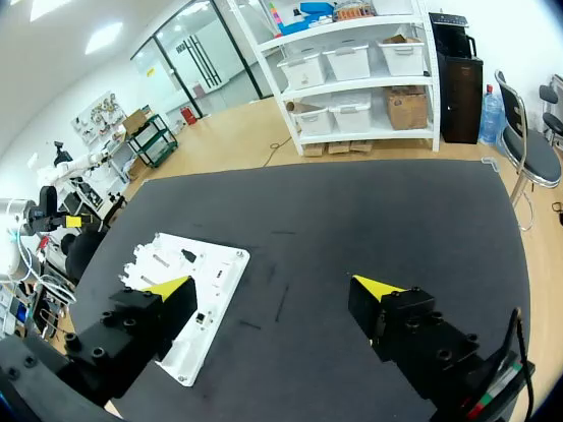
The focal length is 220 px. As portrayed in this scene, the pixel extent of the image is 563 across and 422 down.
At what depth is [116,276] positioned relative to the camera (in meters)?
0.472

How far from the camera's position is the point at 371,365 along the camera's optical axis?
0.605ft

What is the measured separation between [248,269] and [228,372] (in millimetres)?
171

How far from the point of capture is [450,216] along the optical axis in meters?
0.257

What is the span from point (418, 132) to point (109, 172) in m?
4.381

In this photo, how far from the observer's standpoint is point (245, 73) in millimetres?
2767

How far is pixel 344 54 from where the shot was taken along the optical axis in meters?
0.988

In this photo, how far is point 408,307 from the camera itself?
0.214ft

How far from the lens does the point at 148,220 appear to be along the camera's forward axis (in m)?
0.589

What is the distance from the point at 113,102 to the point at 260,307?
14.301 feet

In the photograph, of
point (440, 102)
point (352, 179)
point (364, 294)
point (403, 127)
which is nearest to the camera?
point (364, 294)

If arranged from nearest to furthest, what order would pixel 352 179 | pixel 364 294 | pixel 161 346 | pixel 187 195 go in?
pixel 161 346, pixel 364 294, pixel 352 179, pixel 187 195

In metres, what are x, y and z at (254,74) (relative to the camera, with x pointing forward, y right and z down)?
(2.747, -0.413, -2.041)

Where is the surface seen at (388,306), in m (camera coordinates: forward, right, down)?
(0.070, 0.041, 0.037)

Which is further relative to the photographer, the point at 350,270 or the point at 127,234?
the point at 127,234

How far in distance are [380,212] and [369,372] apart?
9.34 inches

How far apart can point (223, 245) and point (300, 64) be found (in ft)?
4.114

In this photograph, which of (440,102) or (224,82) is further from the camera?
(224,82)

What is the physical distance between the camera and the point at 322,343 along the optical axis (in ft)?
0.742

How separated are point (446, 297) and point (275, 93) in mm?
1503

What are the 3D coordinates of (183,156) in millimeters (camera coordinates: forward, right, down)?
(2617, -1310, -731)

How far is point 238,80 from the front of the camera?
9.452ft

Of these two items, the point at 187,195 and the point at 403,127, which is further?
the point at 403,127
